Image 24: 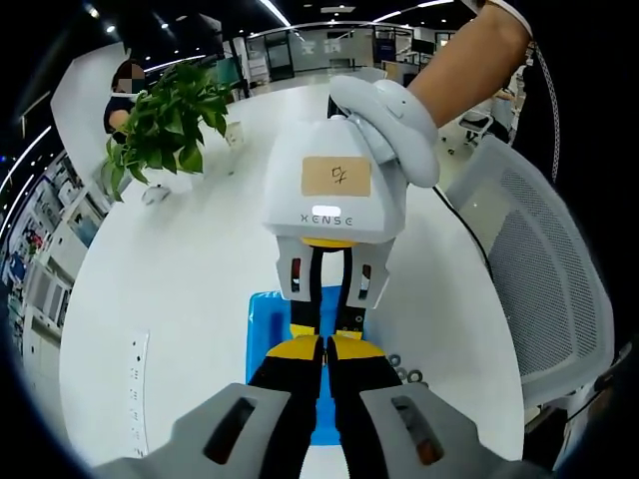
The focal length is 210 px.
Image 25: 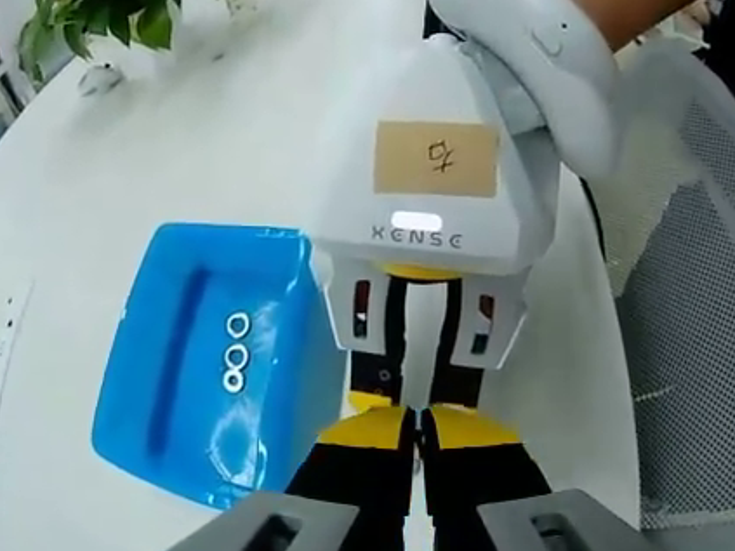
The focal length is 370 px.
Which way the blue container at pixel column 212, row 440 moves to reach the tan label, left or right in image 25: right.
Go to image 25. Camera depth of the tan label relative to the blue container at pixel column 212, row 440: closer.
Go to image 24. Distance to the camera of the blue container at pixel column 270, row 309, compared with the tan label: farther.
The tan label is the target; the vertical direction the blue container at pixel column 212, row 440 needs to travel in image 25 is up.
